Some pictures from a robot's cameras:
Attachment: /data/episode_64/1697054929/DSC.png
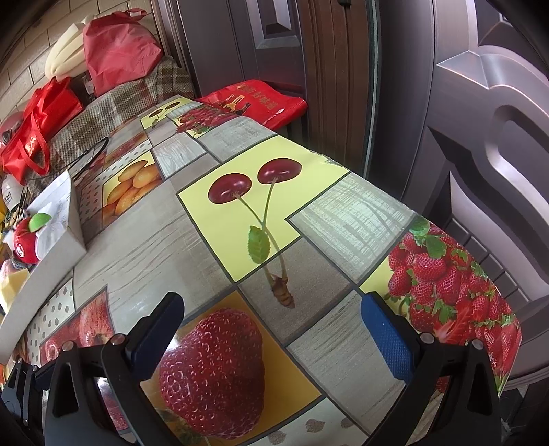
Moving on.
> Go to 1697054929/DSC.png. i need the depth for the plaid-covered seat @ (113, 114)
45.6 centimetres
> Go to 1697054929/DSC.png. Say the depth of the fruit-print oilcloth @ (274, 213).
15.4 centimetres
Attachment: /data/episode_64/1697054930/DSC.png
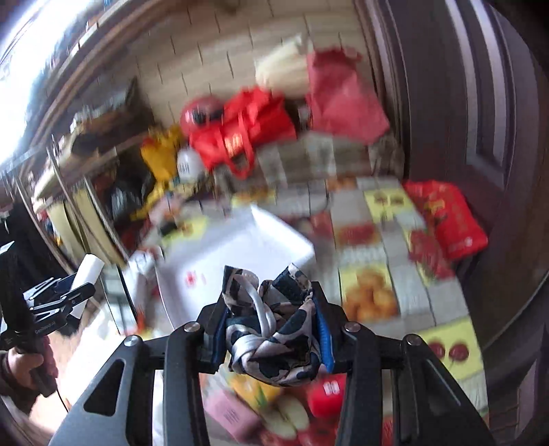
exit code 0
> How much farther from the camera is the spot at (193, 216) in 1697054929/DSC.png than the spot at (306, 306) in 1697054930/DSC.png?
7.5 centimetres
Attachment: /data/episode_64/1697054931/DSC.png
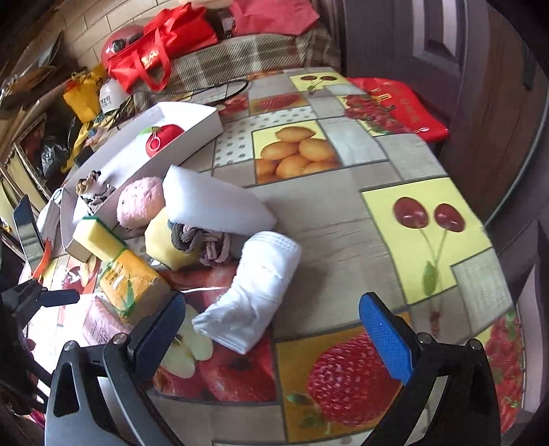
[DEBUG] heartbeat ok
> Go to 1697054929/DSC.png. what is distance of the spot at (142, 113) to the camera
43.6 centimetres
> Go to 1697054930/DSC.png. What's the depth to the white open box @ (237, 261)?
48.0 centimetres
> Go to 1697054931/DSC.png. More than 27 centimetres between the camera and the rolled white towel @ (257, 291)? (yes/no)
No
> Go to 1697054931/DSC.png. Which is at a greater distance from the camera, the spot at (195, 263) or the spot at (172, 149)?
The spot at (172, 149)
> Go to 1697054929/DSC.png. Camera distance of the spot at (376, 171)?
42.0 centimetres
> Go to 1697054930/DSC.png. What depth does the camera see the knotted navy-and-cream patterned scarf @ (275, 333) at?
8.1 centimetres
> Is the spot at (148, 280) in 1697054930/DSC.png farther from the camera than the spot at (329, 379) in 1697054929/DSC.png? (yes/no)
Yes
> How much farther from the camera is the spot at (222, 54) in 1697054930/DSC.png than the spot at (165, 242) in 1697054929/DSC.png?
58.3 centimetres
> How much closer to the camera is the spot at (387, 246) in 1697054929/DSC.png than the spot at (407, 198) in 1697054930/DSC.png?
37.3 centimetres
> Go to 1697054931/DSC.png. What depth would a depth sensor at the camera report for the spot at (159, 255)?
16.4 centimetres
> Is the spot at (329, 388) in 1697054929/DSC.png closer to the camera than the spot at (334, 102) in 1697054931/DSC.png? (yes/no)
Yes
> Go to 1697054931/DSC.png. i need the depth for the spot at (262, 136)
27.8 centimetres
